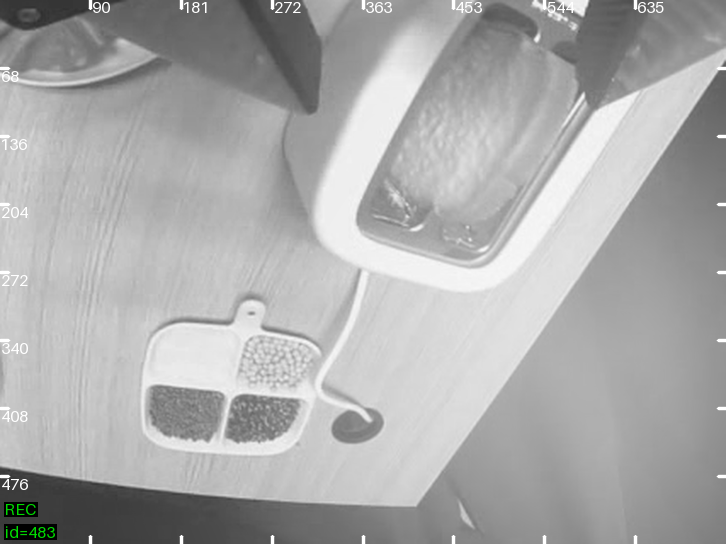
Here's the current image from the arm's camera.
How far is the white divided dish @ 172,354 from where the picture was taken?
45.3 cm

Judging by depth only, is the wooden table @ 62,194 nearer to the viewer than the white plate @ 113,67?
no

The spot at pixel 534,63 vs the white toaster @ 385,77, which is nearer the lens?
the spot at pixel 534,63

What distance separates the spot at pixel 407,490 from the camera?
66.9 cm

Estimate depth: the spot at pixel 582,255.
52.3 cm

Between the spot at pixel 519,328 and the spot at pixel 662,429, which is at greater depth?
the spot at pixel 662,429

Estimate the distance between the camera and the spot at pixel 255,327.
46.0 cm

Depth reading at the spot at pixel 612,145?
46.5 cm

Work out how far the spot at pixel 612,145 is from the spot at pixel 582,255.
13.2 cm

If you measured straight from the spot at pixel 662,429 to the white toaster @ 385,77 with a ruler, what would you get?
77.0 cm

